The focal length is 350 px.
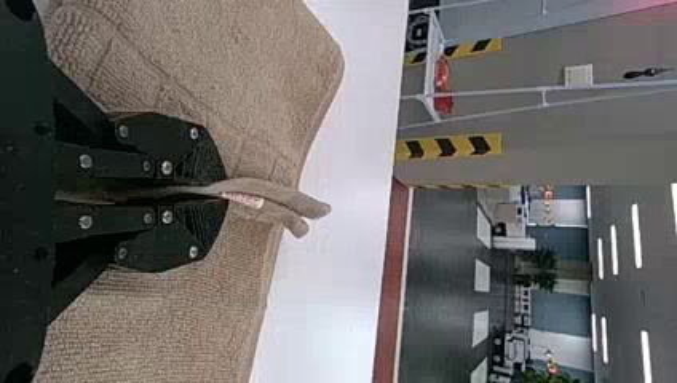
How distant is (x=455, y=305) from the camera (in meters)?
4.726

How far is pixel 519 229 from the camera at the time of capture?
825.9cm

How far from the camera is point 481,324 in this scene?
657.6cm

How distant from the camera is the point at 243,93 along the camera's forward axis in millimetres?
224

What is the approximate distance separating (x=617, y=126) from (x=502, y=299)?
9285mm

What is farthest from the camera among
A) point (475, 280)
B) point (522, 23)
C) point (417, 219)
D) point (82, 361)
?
point (475, 280)

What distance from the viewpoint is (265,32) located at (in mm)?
239

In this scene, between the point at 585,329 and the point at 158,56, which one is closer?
the point at 158,56

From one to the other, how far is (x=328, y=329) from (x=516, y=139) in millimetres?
1844

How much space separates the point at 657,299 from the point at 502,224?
3.085m

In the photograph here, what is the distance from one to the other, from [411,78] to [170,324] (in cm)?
229.3

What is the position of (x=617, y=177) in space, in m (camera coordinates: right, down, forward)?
(1.684, -0.075, 2.115)

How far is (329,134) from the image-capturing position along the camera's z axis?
336 mm

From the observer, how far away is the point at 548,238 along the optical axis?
41.841ft

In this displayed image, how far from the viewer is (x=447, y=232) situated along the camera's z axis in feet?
14.212

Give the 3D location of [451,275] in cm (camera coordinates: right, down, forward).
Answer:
(139.4, 110.7, 449.3)

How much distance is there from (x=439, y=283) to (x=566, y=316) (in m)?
11.071

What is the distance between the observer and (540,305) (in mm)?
12580

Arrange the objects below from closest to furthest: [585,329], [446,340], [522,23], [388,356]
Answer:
[522,23] < [388,356] < [446,340] < [585,329]

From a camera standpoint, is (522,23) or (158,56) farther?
(522,23)

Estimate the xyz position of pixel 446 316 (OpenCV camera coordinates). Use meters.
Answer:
(1.262, 1.560, 4.250)

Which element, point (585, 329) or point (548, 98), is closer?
point (548, 98)

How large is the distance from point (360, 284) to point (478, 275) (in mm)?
6601
